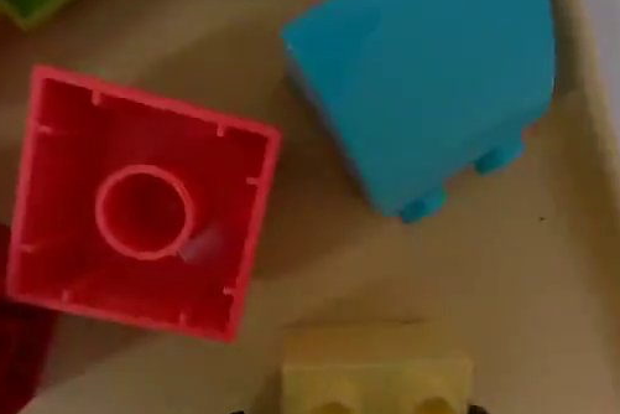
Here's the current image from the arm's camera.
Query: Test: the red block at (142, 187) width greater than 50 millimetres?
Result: No.
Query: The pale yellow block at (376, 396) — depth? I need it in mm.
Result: ~81 millimetres.
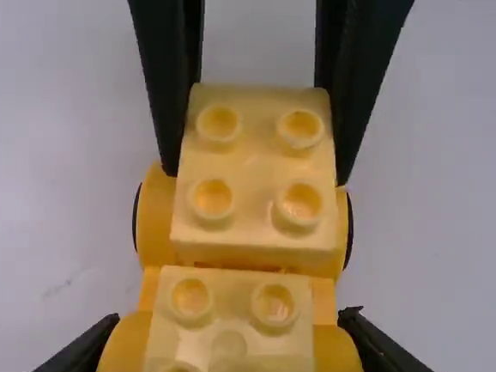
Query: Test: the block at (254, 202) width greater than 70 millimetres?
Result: No.
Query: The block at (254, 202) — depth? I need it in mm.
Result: ~68 millimetres.
